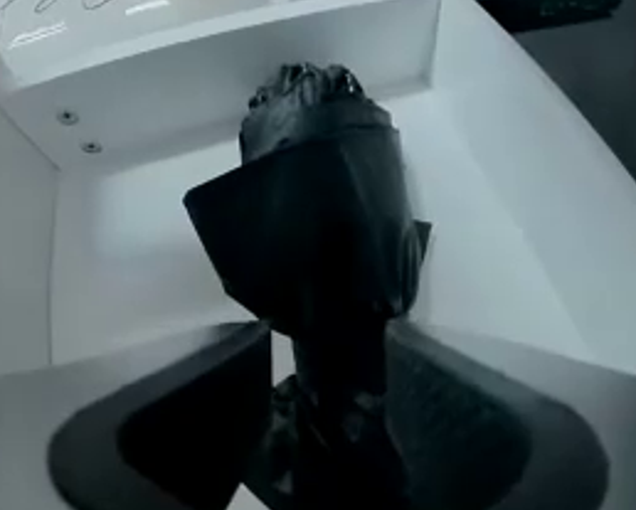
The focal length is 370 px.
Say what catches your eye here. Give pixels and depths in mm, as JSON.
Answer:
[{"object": "open white drawer", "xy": [247, 72], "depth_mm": 202}]

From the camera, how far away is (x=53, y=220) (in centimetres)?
22.0

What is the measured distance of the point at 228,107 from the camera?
224 millimetres

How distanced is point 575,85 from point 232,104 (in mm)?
312

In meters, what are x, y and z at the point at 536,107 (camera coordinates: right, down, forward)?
(0.111, -0.069, 0.160)

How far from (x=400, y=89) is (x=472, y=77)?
62mm

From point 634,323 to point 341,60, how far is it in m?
0.218

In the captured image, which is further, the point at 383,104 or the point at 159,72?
the point at 383,104

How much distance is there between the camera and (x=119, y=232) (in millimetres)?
218

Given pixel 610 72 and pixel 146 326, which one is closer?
pixel 146 326

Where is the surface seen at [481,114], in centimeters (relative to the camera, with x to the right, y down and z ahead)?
(10.2, -8.2, 20.5)

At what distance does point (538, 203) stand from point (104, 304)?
0.822 ft

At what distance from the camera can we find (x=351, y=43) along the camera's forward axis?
0.204 meters

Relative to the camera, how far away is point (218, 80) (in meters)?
0.201

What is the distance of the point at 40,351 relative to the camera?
0.188 m

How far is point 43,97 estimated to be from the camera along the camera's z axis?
0.569 ft

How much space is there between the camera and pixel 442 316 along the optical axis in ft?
0.664

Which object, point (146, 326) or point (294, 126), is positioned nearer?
point (294, 126)
